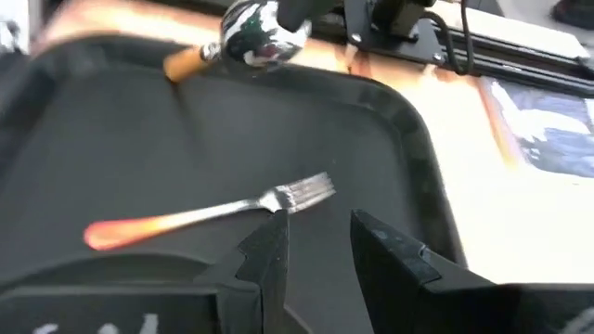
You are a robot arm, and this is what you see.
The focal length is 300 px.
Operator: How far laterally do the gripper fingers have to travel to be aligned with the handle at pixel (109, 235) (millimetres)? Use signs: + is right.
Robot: -138
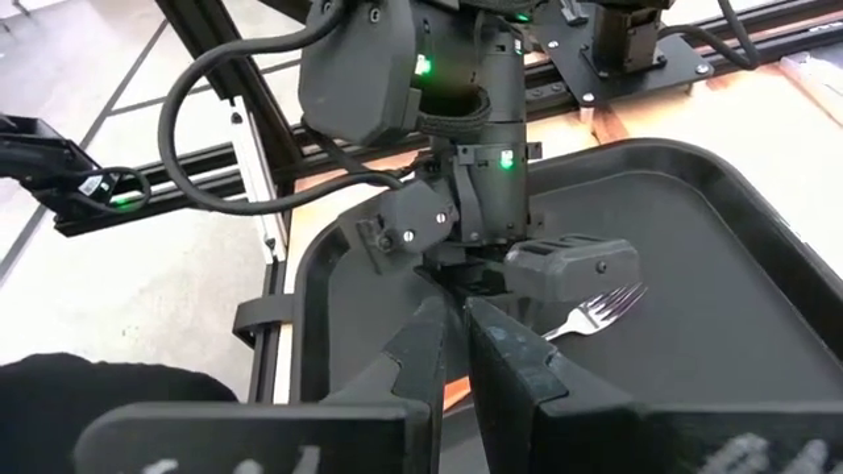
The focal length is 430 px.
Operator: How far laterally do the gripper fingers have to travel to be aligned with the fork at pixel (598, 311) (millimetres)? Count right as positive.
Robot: +117
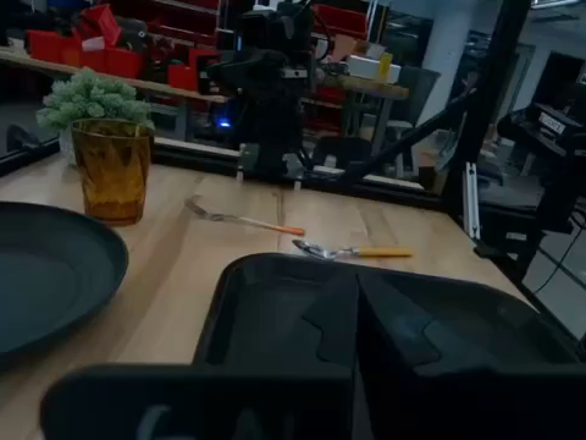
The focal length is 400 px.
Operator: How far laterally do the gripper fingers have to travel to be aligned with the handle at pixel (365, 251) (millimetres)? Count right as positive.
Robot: +45
